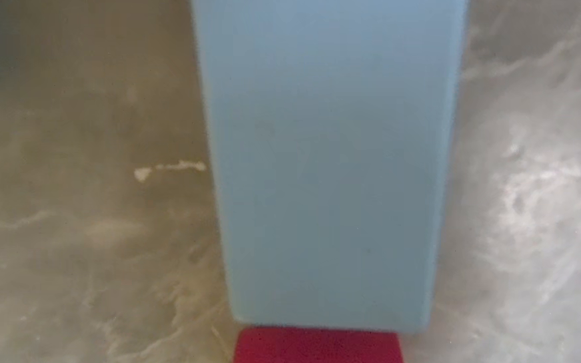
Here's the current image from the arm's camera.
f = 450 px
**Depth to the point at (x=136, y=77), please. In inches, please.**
2.6 in

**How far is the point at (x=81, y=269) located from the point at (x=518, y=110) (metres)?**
0.077 m

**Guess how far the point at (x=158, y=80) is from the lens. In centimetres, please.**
6.7 cm

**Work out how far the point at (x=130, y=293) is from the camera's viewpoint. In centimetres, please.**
8.4 cm

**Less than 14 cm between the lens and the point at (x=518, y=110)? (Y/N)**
Y

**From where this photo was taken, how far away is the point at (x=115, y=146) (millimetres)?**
72 mm

